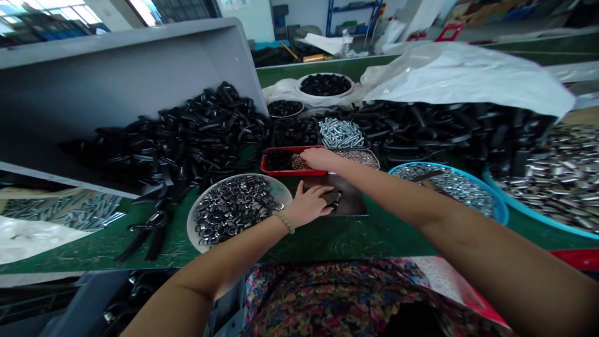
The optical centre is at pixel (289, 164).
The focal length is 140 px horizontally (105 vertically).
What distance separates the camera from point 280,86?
0.669 m

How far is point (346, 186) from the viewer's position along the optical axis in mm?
413

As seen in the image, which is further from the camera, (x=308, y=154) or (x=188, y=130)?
(x=188, y=130)

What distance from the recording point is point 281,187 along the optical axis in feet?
1.421

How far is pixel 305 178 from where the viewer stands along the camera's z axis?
0.447 m

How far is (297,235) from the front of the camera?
345 millimetres

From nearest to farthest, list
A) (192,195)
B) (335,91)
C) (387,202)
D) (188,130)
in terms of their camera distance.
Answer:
(387,202)
(192,195)
(188,130)
(335,91)

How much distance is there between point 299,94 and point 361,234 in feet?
2.416

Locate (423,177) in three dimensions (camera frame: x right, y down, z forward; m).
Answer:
(0.372, 0.048, 0.397)

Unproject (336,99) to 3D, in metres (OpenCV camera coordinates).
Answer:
(0.200, -0.356, 0.600)

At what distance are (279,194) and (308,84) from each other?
0.711 meters

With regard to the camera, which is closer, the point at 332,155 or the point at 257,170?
the point at 332,155

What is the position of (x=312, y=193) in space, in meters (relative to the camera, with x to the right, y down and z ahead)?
(0.055, 0.095, 0.345)

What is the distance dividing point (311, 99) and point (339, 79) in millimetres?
220

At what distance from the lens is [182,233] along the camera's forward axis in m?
0.370

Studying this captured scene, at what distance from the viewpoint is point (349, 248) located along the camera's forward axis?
31.7 centimetres

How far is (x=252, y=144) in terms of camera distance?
0.580 metres

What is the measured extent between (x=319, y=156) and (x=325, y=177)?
0.120 meters

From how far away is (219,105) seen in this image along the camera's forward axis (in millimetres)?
511

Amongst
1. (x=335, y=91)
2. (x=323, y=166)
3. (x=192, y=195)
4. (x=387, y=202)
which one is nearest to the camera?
(x=387, y=202)

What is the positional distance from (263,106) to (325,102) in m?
0.259

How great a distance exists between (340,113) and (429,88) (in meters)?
0.258

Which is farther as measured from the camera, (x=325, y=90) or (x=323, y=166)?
(x=325, y=90)
